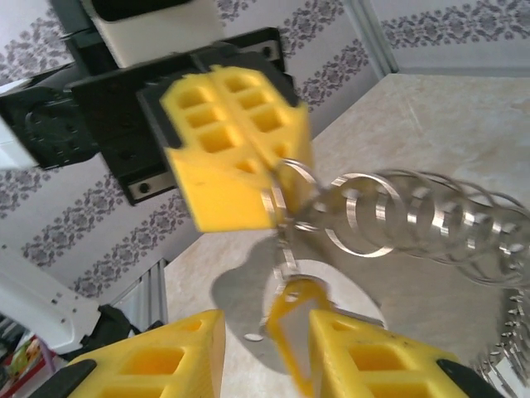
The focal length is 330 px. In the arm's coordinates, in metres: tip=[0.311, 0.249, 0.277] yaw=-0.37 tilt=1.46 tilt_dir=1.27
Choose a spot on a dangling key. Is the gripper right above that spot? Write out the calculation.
Dangling key: pixel (291, 319)
Spot straight below the gripper: (283, 340)
Offset right in the picture: about 0.004 m
Offset up in the picture: about 0.005 m
Picture right, in the arm's axes = (cos(yaw), sin(yaw)) = (cos(-0.37), sin(-0.37)) = (0.932, -0.362)
Picture up, in the arm's axes = (-sin(yaw), cos(yaw)) = (0.362, 0.932)
Move = offset right * picture right + offset up * picture up = 0.004 * (0.932, -0.362) + 0.005 * (0.362, 0.932) = (0.006, 0.003) m
New position = tip + move = (0.311, 0.249) + (0.006, 0.003) = (0.317, 0.252) m
Length of the move = sqrt(0.006^2 + 0.003^2) = 0.007 m
Lined up (within 0.02 m)? 0.007 < 0.02, so yes
